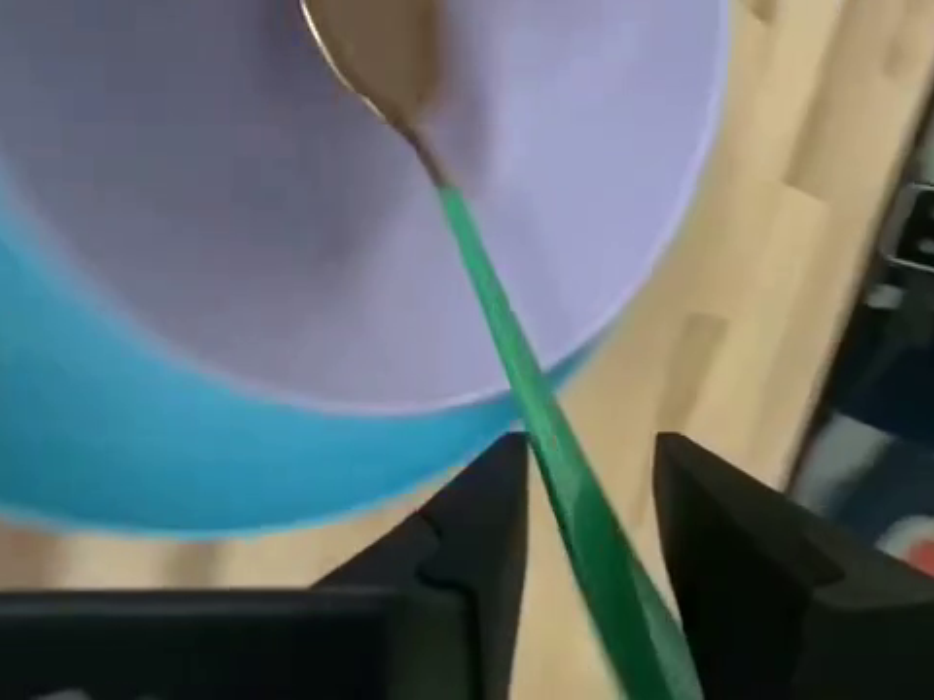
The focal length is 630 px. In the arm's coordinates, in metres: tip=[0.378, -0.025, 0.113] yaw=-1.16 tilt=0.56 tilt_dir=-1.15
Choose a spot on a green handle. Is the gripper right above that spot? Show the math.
Green handle: pixel (633, 621)
Going straight down, the gripper lands at: (487, 384)
Error right in the picture ≈ -0.017 m (measured in the arm's xy plane; from this camera angle, the point appears right of the landing spot)
Error up in the picture ≈ -0.004 m
Picture right, in the arm's axes = (cos(yaw), sin(yaw)) = (cos(-1.16), sin(-1.16)) = (0.399, -0.917)
Picture up, in the arm's axes = (-sin(yaw), cos(yaw)) = (0.917, 0.399)
Move = error right × picture right + error up × picture up = -0.017 × (0.399, -0.917) + (-0.004) × (0.917, 0.399) = (-0.010, 0.014) m
Target = tip + move = (0.378, -0.025) + (-0.010, 0.014) = (0.368, -0.011) m
Length of the move = √((-0.010)² + 0.014²) = 0.017 m
Lined up (within 0.02 m)? 0.017 < 0.02, so yes
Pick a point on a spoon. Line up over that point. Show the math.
Spoon: pixel (378, 35)
Going straight down, the gripper lands at: (487, 384)
Error right in the picture ≈ -0.006 m
Error up in the picture ≈ 0.077 m
Picture right, in the arm's axes = (cos(yaw), sin(yaw)) = (cos(-1.16), sin(-1.16)) = (0.399, -0.917)
Picture up, in the arm's axes = (-sin(yaw), cos(yaw)) = (0.917, 0.399)
Move = error right × picture right + error up × picture up = -0.006 × (0.399, -0.917) + 0.077 × (0.917, 0.399) = (0.068, 0.036) m
Target = tip + move = (0.378, -0.025) + (0.068, 0.036) = (0.446, 0.011) m
Length of the move = √(0.068² + 0.036²) = 0.077 m
Lined up already (within 0.02 m)? 0.077 ≥ 0.02, so no
